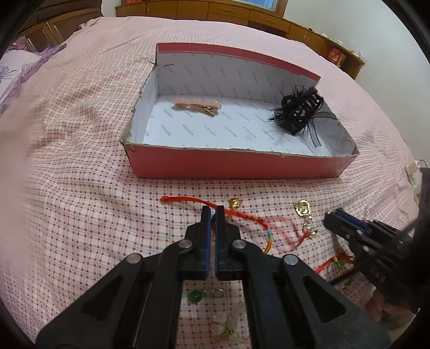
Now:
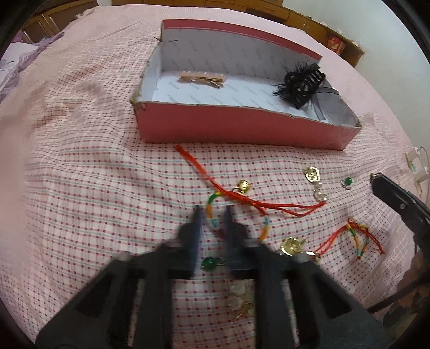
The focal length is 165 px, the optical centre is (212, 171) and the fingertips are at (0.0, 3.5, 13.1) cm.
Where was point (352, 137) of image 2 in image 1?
[348, 163]
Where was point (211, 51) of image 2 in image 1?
[207, 75]
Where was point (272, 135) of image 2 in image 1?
[262, 171]
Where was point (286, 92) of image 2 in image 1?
[282, 118]
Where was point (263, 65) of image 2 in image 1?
[260, 88]
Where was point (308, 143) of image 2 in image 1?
[300, 175]
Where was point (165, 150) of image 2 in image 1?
[157, 185]
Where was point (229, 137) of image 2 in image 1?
[219, 174]
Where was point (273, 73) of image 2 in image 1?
[271, 96]
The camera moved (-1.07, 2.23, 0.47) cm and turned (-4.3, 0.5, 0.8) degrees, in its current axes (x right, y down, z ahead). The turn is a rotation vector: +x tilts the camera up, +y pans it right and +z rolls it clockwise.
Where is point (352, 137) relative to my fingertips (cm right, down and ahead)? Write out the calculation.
In image 1: (348, 163)
Lens distortion: too large to triangulate
Estimated depth: about 16.2 cm
Right of the camera: about 19.1 cm
Down from the camera: about -4.7 cm
Offset = (right, down, depth) - fingertips = (19.1, -4.7, 16.2) - (0.0, 3.5, 13.1) = (19.1, -8.2, 3.1) cm
Between the fingers? no
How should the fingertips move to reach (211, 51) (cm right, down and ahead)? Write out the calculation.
In image 1: (207, 75)
Lens distortion: too large to triangulate
Estimated depth: about 20.4 cm
Right of the camera: about -0.1 cm
Down from the camera: about -18.4 cm
Offset = (right, down, depth) - fingertips = (-0.1, -18.4, 20.4) - (0.0, 3.5, 13.1) = (-0.1, -21.9, 7.3) cm
Between the fingers? no
